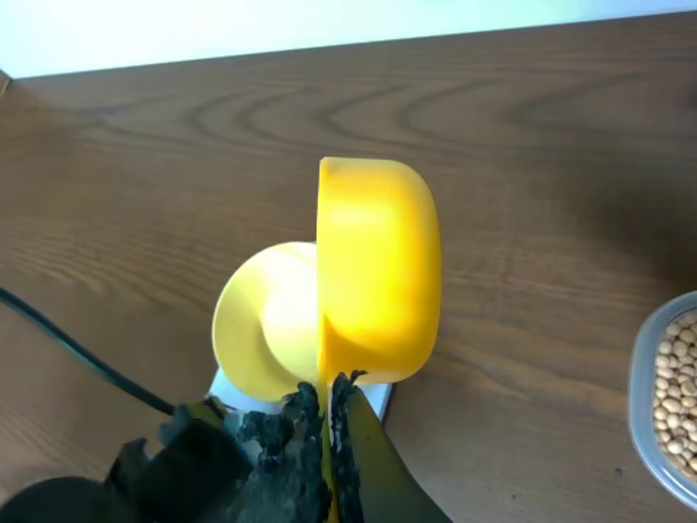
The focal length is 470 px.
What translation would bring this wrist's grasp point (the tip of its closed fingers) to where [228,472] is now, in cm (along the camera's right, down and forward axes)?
(-5.1, 6.8, 12.9)

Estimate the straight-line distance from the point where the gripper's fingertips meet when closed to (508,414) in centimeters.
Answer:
28.5

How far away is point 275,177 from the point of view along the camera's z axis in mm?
505

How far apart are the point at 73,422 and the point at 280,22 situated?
1.640ft

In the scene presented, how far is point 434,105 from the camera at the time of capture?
469 millimetres

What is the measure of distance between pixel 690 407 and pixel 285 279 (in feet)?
0.874

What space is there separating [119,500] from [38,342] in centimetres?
46.3

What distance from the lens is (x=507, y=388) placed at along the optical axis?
1.144ft

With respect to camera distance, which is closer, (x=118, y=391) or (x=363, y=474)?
(x=363, y=474)

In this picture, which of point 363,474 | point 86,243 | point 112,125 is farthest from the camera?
point 112,125

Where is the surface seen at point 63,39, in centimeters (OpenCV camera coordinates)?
(-43.9, -34.1, 68.6)

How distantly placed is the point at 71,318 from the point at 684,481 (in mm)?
571

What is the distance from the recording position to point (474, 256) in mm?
396

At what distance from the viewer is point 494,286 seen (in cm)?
38.1

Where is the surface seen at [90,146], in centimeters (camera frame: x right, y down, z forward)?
(-37.5, -16.8, 65.5)

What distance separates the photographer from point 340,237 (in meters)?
0.102

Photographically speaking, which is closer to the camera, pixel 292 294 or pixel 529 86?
pixel 292 294

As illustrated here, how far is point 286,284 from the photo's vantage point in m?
0.380

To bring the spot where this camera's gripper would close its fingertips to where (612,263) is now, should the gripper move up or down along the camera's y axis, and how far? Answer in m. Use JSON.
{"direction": "up", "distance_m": 0.033}

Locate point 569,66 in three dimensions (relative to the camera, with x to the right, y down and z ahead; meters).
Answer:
(0.198, -0.176, 0.436)

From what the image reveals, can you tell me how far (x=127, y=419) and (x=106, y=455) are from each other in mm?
38

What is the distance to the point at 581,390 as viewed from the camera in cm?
33.3

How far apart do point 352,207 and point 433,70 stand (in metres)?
0.434

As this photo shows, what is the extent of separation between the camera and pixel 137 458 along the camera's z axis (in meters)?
0.255

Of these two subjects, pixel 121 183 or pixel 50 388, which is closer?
pixel 50 388

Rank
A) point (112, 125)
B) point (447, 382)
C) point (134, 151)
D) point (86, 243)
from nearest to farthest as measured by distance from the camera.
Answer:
1. point (447, 382)
2. point (86, 243)
3. point (134, 151)
4. point (112, 125)

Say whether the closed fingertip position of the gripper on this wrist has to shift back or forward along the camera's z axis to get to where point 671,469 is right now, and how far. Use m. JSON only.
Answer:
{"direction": "forward", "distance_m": 0.152}
